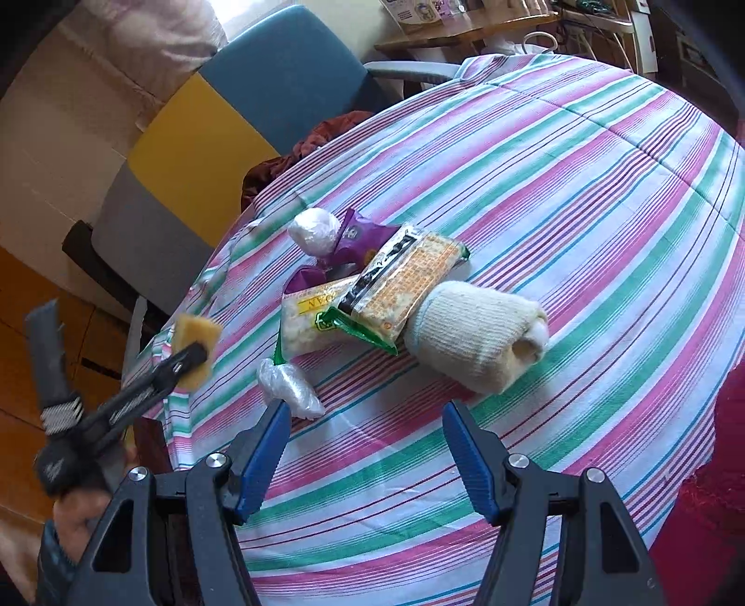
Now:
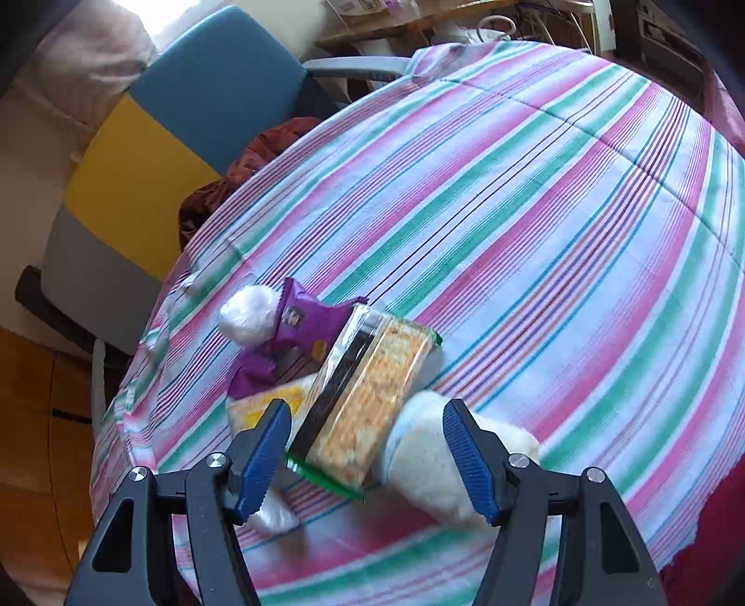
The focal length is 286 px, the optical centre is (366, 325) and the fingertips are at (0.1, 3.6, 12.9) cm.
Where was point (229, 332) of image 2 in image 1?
[298, 236]
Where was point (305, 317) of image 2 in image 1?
[362, 232]
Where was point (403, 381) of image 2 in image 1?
[437, 267]
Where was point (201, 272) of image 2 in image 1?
[267, 216]
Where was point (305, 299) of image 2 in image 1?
[364, 221]
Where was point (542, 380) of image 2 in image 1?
[550, 285]
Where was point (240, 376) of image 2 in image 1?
[299, 277]
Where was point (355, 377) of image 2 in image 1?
[399, 261]
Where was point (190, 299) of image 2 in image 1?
[254, 238]
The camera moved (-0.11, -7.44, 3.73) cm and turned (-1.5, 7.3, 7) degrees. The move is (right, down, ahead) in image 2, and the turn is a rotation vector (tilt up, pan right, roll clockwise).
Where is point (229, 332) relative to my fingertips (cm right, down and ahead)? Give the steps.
Same point in image 1: (298, 236)
Lens distortion: small
With the camera's turn undone = (298, 236) rotated by (1.5, -7.3, -7) degrees = (246, 235)
Shift in y = 235 − 332 = -97 px
Pixels from centre = 235 − 325 = -90 px
Depth = (focal length × move down − pixels from centre × move ahead) / shift = (286 × (-7.44) − (-90) × 3.73) / (-97) = (-2127.84 − (-335.7)) / (-97) = -1792.14 / (-97) = 18.5 cm
Right of the camera ≈ -9.6 cm
Down from the camera ≈ 0.5 cm
Offset = (right, down, depth) − fingertips = (-9.6, 0.5, 18.5) − (0.1, 3.6, 12.9) = (-9.7, -3.1, 5.6) cm
Between the fingers? no
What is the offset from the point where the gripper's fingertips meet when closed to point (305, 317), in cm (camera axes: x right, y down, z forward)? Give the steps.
Same point in image 1: (362, 232)
Lens distortion: small
With the camera's turn undone = (362, 232) rotated by (1.5, -7.3, -7) degrees = (313, 226)
Shift in y = 226 − 317 = -91 px
Pixels from centre = 226 − 325 = -99 px
Depth = (focal length × move down − pixels from centre × move ahead) / shift = (286 × (-7.44) − (-99) × 3.73) / (-91) = (-2127.84 − (-369.27)) / (-91) = -1758.57 / (-91) = 19.3 cm
Right of the camera = (x − centre x) × depth / focal length = (305 − 366) × 19.3 / 286 = -4.1 cm
Down from the camera = (y − centre y) × depth / focal length = (317 − 325) × 19.3 / 286 = -0.5 cm
Offset = (right, down, depth) − fingertips = (-4.1, -0.5, 19.3) − (0.1, 3.6, 12.9) = (-4.2, -4.1, 6.4) cm
Between the fingers? no
